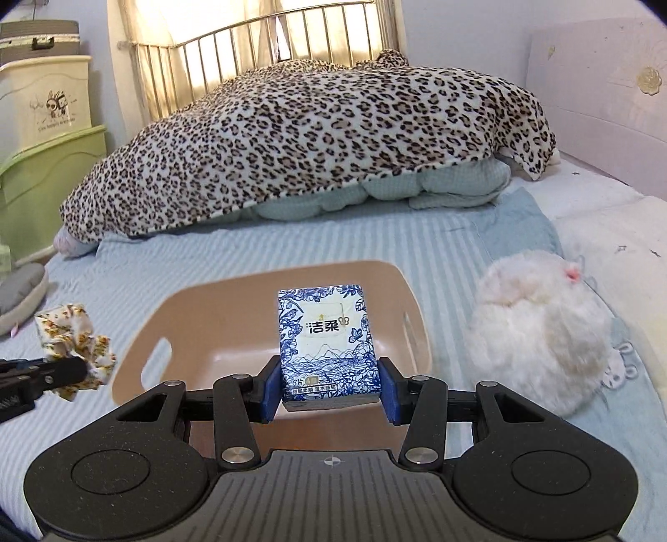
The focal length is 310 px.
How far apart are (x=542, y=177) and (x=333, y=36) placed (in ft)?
5.205

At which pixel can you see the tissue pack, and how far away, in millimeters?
(327,346), 135 millimeters

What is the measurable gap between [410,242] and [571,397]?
0.442 meters

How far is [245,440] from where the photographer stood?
6.3 centimetres

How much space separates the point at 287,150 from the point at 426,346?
606mm

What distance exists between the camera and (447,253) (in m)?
0.568

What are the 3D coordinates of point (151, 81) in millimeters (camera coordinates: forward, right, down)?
(1321, -1088, -1272)

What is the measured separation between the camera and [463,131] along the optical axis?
1.935 feet

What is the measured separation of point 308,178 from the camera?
708 mm

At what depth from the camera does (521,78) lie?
0.950 metres

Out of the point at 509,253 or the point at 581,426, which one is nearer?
the point at 581,426

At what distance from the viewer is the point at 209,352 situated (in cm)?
42.1

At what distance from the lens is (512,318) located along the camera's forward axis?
0.293m

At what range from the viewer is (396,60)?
104.6 cm

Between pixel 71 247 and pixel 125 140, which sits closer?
pixel 71 247

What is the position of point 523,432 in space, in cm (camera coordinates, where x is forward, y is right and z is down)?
(5.9, 4.6, 3.3)

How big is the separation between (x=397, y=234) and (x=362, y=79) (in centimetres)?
41.1

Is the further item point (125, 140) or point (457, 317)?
point (125, 140)

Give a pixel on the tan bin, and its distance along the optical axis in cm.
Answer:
(201, 323), 40.6 cm
